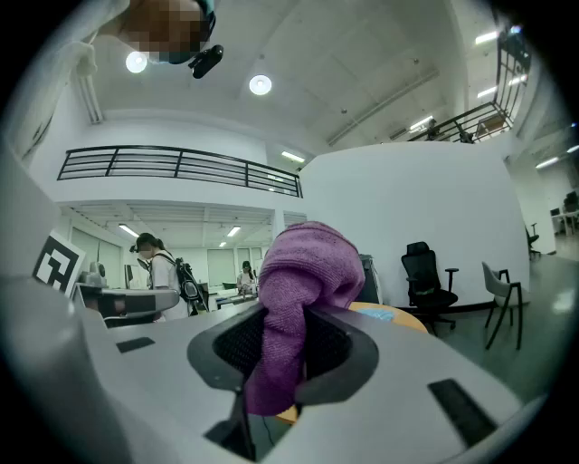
line length the spot at x=376, y=140 to the spot at x=335, y=132 (m): 2.10
the spot at x=305, y=193 camera range (m): 3.53
3D dist the spot at x=305, y=193 to the spot at x=205, y=217 (m): 2.59
farther from camera (the spot at x=198, y=209 vs the spot at x=384, y=250): spot at x=198, y=209
nearer the camera, the spot at x=205, y=217 or the spot at x=335, y=132: spot at x=205, y=217
depth to the spot at x=262, y=203 (m): 2.93
